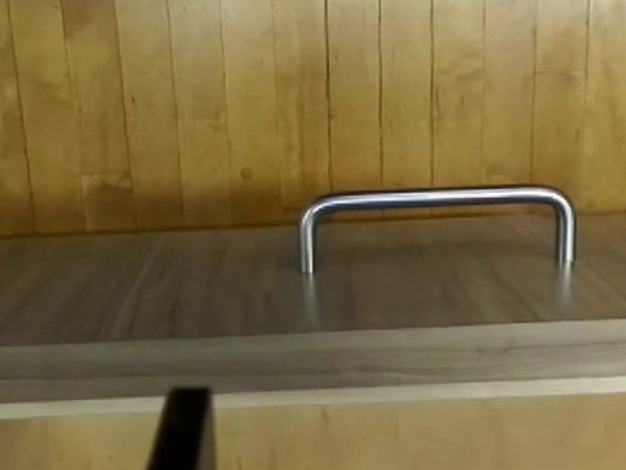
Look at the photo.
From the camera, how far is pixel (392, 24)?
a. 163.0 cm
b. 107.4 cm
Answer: b
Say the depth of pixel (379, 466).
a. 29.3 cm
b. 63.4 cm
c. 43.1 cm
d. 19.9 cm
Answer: c
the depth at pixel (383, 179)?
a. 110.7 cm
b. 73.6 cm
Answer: a
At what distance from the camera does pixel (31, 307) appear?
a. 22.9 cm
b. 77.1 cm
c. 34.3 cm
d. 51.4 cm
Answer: c
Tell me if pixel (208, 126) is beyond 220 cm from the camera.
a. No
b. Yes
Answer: a
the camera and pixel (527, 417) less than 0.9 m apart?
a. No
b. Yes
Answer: b
